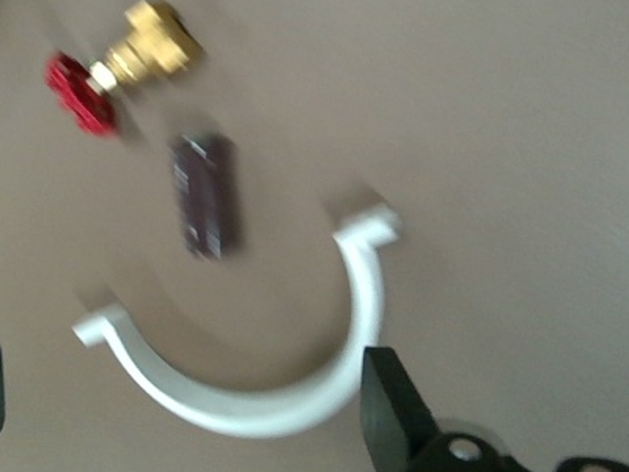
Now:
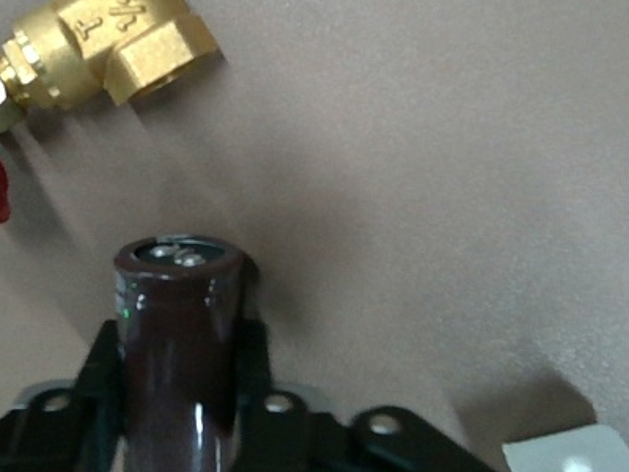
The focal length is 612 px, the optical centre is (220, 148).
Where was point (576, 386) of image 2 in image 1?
[378, 191]
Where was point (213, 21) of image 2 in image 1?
[199, 38]
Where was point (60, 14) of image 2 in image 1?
[130, 44]
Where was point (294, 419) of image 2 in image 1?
on the gripper
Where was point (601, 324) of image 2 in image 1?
[385, 161]
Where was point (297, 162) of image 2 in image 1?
[242, 98]
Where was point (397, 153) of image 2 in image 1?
[284, 89]
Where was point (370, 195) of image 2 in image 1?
[275, 110]
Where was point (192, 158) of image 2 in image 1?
[197, 100]
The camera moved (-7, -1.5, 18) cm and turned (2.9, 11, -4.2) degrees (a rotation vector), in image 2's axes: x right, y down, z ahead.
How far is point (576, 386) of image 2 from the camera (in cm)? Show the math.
Same point in image 1: (378, 191)
Lens distortion: small
With the camera's turn undone = (378, 191) rotated by (-2.9, -11, 4.2) degrees = (253, 228)
Shift in x = 253 - 576 = -323 px
Pixels from centre = 253 - 220 = 33 px
Depth = (focal length · move right - pixels from centre · move ahead) / shift = (612 · (-7) - 33 · 18) / (-323) = (-4284 - 594) / (-323) = -4878 / (-323) = 15.1 cm
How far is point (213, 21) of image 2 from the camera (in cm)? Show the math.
Same point in image 1: (199, 38)
Lens distortion: small
With the camera's turn undone = (199, 38) rotated by (-2.9, -11, 4.2) degrees = (87, 62)
Shift in x = 87 - 213 = -126 px
Pixels from centre = 87 - 220 = -133 px
Depth = (focal length · move right - pixels from centre · move ahead) / shift = (612 · (-7) - (-133) · 18) / (-126) = (-4284 - (-2394)) / (-126) = -1890 / (-126) = 15.0 cm
